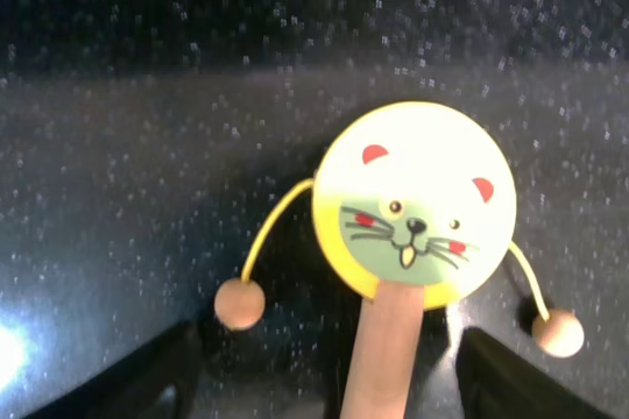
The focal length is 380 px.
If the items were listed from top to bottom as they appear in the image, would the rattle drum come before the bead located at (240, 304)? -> Yes
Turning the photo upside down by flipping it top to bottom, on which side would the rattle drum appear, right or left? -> Right
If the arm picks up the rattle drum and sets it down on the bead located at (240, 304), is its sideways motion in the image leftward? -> Yes
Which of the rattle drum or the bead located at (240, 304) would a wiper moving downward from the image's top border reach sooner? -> The rattle drum
